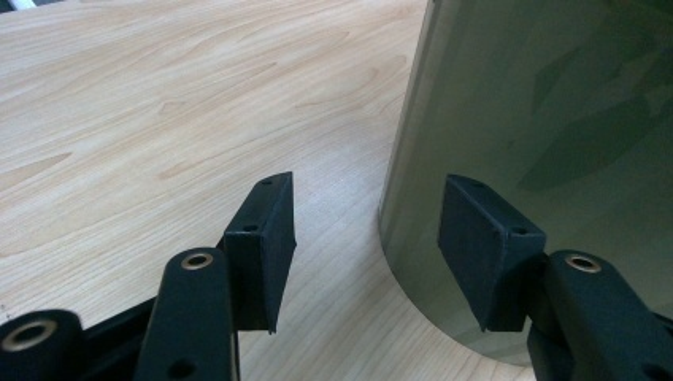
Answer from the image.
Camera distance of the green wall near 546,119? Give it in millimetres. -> That's 82 millimeters.
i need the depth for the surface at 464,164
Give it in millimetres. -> Close to 111 millimeters.
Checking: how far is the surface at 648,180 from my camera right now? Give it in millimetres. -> The surface at 648,180 sits about 74 millimeters away.
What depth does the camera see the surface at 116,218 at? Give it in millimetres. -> Roughly 204 millimeters from the viewpoint.
